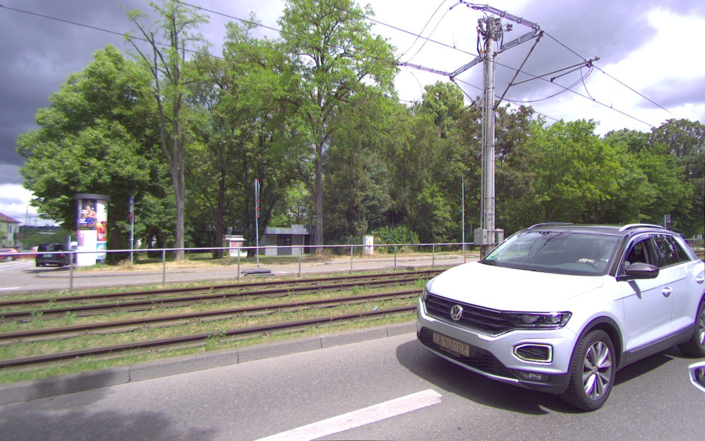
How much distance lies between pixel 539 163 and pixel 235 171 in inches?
1063

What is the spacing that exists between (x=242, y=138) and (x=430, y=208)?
1580cm

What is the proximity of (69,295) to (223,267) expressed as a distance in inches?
325

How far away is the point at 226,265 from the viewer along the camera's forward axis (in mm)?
16951

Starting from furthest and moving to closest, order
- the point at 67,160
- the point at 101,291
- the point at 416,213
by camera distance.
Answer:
the point at 416,213 > the point at 67,160 > the point at 101,291

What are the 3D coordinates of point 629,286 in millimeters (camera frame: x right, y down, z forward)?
(2674, 592, 3530)

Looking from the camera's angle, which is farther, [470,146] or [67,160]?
[470,146]

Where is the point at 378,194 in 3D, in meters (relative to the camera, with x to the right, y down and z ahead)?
(1.74, -2.13, 27.83)

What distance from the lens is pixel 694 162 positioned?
1953 inches

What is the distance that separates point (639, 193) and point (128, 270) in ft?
152

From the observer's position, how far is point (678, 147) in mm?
52751

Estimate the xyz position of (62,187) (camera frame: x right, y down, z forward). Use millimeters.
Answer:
(-16755, -1975, 20732)

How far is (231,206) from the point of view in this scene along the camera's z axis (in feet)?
104

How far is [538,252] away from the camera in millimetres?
5161

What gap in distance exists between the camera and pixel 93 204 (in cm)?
2032

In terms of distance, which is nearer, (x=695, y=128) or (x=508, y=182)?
(x=508, y=182)

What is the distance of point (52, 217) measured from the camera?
952 inches

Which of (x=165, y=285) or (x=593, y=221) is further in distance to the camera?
(x=593, y=221)

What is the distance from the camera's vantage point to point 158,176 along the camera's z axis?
24.2 m

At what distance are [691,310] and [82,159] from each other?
2674cm

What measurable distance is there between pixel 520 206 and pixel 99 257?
3768cm

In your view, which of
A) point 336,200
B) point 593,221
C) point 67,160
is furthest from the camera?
point 593,221

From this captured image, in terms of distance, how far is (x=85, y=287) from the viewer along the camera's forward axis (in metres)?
8.81
